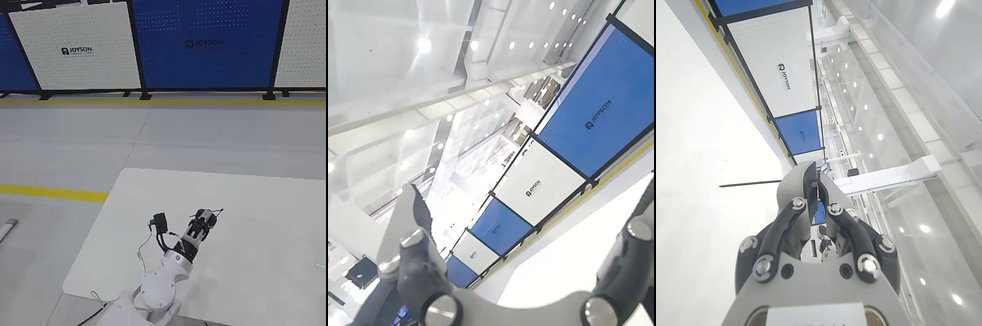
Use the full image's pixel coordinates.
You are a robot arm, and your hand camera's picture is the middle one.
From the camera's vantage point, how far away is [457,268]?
521.0cm

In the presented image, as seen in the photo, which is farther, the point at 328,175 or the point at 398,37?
the point at 328,175

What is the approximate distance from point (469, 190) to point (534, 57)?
14.294ft

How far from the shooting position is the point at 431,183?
683.6 centimetres

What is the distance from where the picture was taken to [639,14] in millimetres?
1405

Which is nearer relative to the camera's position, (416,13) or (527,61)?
(416,13)

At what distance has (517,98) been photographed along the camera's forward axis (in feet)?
21.050

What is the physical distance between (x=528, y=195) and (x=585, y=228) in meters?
2.664

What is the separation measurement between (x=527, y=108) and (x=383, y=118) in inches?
150.30

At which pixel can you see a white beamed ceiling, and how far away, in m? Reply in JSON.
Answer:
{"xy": [368, 9], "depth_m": 3.406}

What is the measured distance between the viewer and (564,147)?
8.200 feet

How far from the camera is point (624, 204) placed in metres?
0.423

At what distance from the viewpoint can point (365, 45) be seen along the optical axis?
3.782m

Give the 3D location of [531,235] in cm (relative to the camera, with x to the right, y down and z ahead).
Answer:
(74.7, 126.7, 349.0)

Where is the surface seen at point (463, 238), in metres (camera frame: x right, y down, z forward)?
(-0.533, 1.628, 4.544)

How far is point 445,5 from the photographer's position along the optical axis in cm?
395.8

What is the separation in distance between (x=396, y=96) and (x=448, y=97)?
1174mm
